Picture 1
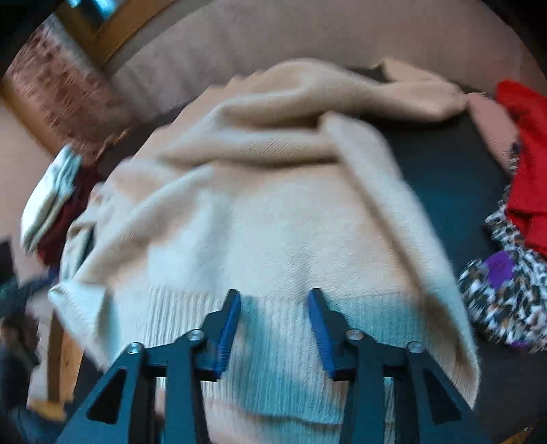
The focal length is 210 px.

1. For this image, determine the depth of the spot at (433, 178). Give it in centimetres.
Depth: 14.3 centimeters.
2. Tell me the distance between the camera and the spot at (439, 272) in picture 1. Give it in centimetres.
It's 8.7 centimeters away.
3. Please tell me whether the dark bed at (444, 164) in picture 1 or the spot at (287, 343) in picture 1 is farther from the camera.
The dark bed at (444, 164) in picture 1 is further.
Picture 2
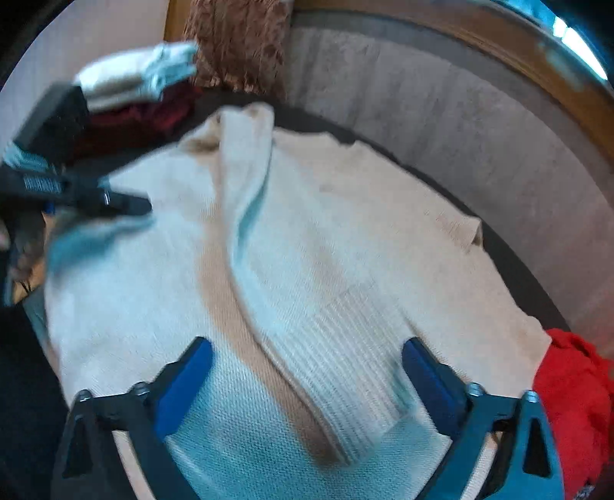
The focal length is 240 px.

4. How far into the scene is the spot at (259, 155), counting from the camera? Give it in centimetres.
It's 20.5 centimeters away.
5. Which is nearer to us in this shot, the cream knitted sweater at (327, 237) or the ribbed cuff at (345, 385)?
The ribbed cuff, I think.
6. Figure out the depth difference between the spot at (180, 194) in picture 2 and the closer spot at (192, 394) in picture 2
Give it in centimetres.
10.6 centimeters more distance.
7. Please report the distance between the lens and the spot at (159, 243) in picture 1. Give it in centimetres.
Maybe 16.4 centimeters.
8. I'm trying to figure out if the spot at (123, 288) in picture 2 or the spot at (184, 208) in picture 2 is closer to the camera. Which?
The nearer one is the spot at (123, 288) in picture 2.
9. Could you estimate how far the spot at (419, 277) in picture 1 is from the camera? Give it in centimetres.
The camera is 9.8 centimeters from the spot at (419, 277) in picture 1.
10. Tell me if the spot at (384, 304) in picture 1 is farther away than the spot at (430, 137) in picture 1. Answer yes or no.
no
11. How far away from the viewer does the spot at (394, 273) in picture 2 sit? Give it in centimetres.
17.6 centimeters or so.
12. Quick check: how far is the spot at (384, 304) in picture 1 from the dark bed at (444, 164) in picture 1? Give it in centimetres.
Somewhere around 15.9 centimeters.
